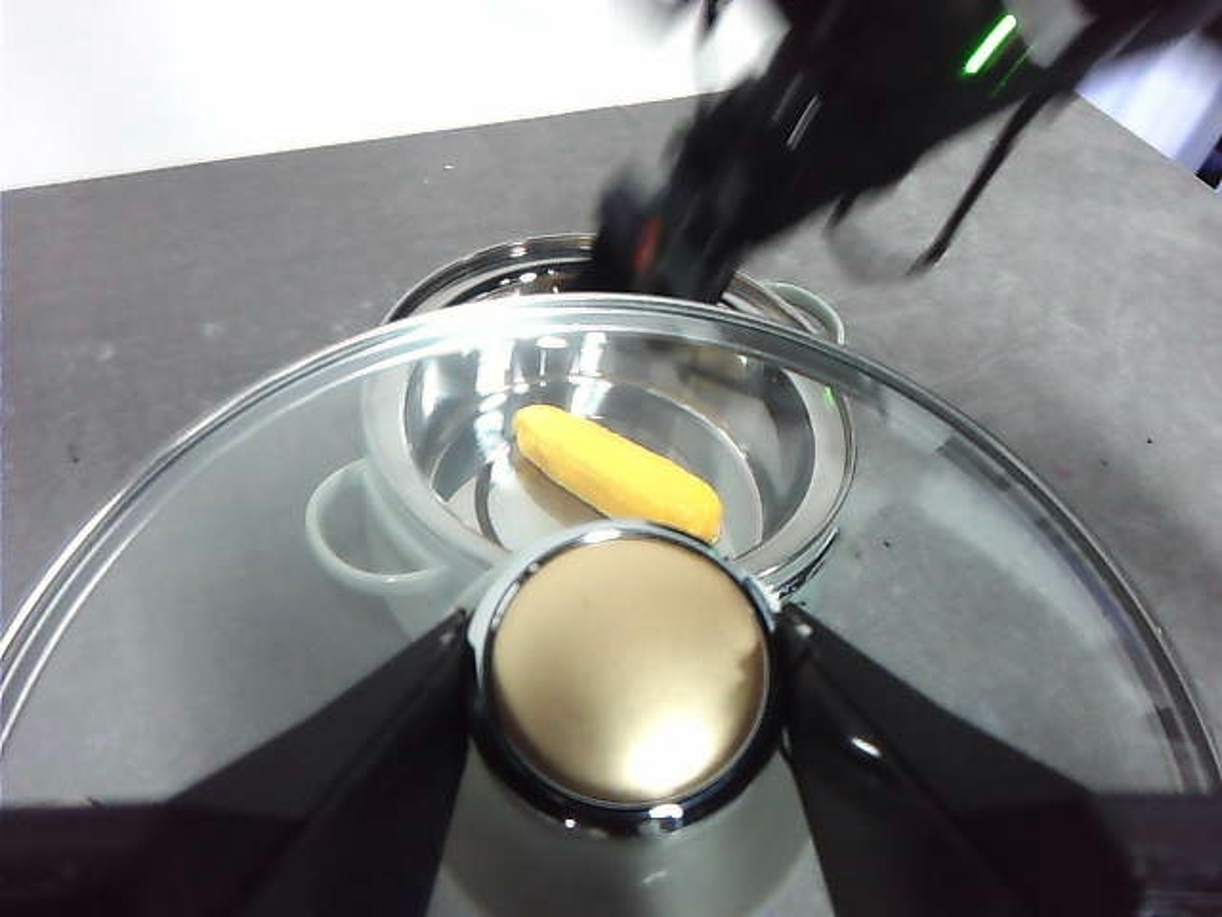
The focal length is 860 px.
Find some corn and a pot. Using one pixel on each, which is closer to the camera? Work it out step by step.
Corn: at (617, 470), depth ≈ 43.0 cm
Pot: at (411, 507), depth ≈ 35.7 cm
Comparison: 35.7 < 43.0
Answer: pot
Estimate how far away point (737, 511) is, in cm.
48.9
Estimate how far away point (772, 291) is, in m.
0.484
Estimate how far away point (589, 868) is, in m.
0.123
